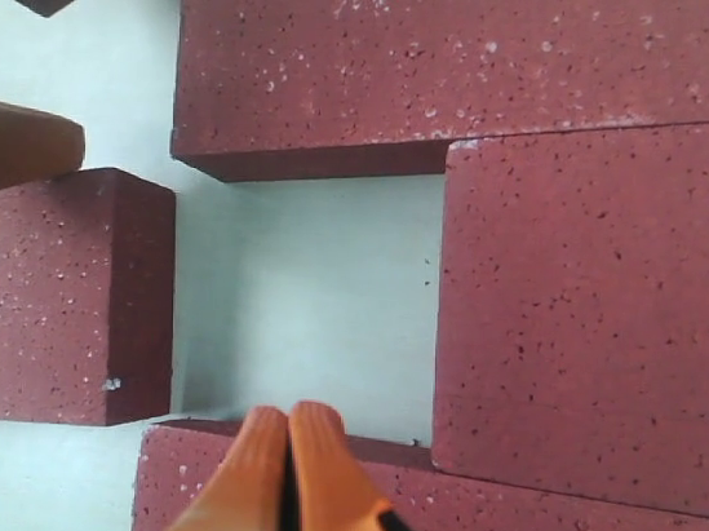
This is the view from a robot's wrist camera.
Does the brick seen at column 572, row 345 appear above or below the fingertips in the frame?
In the frame, the brick seen at column 572, row 345 is above the fingertips.

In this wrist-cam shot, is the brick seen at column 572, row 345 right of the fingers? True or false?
True

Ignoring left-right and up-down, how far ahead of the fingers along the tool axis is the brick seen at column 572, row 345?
Something like 8.7 centimeters.

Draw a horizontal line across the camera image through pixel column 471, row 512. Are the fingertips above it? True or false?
True.

